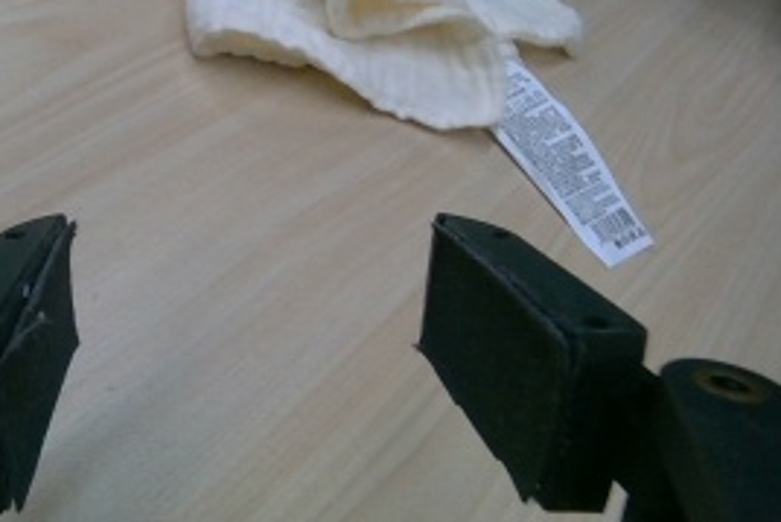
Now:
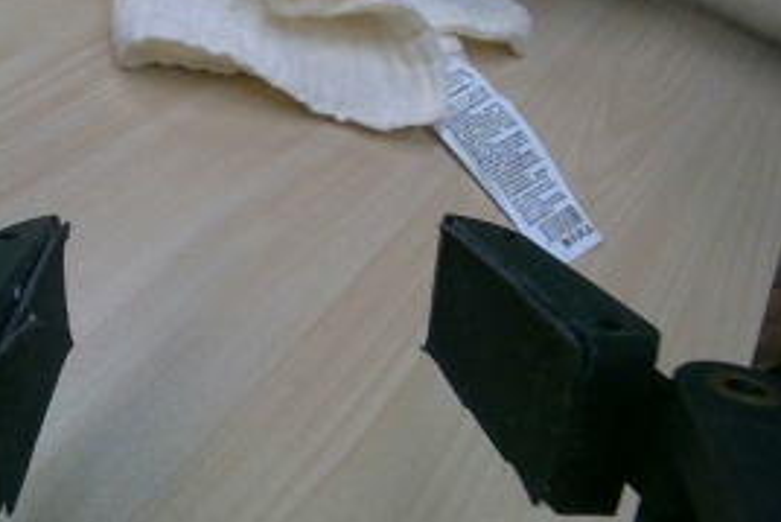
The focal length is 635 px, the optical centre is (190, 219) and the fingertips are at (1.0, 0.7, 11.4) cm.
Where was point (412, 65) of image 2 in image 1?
[471, 68]
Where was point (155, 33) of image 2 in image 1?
[232, 25]
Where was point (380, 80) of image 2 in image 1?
[440, 81]
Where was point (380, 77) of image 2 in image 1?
[440, 78]
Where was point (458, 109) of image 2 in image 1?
[514, 111]
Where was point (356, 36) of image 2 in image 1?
[418, 38]
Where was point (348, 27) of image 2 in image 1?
[411, 29]
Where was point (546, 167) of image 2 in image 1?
[599, 170]
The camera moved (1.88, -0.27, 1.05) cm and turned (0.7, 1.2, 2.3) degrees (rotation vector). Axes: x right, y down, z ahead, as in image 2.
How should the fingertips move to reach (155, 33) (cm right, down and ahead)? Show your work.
In image 1: (232, 25)
Lens distortion: small
With the camera's turn undone = (232, 25) rotated by (-0.7, -1.2, -2.3) degrees = (211, 32)
Disparity in x = 211 − 155 = 56 px
Pixels from centre = 211 − 190 = 21 px
Depth = (focal length × move right − pixels from centre × move ahead) ÷ disparity = (635 × 1.88 − 21 × 1.05) ÷ 56 = (1193.8 − 22.05) ÷ 56 = 1171.75 ÷ 56 = 20.9 cm
Right of the camera = (x − centre x) × depth ÷ focal length = (155 − 190) × 20.9 ÷ 635 = -1.2 cm
Down from the camera = (y − centre y) × depth ÷ focal length = (33 − 219) × 20.9 ÷ 635 = -6.1 cm
Offset = (right, down, depth) − fingertips = (-1.2, -6.1, 20.9) − (1.0, 0.7, 11.4) = (-2.2, -6.8, 9.5) cm
Would the fingertips close on that exact spot? no
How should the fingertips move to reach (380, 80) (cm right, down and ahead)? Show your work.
In image 1: (440, 81)
Lens distortion: small
With the camera's turn undone = (440, 81) rotated by (-0.7, -1.2, -2.3) degrees = (419, 81)
Disparity in x = 419 − 380 = 39 px
Pixels from centre = 419 − 190 = 229 px
Depth = (focal length × move right − pixels from centre × move ahead) ÷ disparity = (635 × 1.88 − 229 × 1.05) ÷ 39 = (1193.8 − 240.45) ÷ 39 = 953.35 ÷ 39 = 24.4 cm
Right of the camera = (x − centre x) × depth ÷ focal length = (380 − 190) × 24.4 ÷ 635 = 7.3 cm
Down from the camera = (y − centre y) × depth ÷ focal length = (80 − 219) × 24.4 ÷ 635 = -5.3 cm
Offset = (right, down, depth) − fingertips = (7.3, -5.3, 24.4) − (1.0, 0.7, 11.4) = (6.3, -6.0, 13.0) cm
Would the fingertips close on that exact spot? no
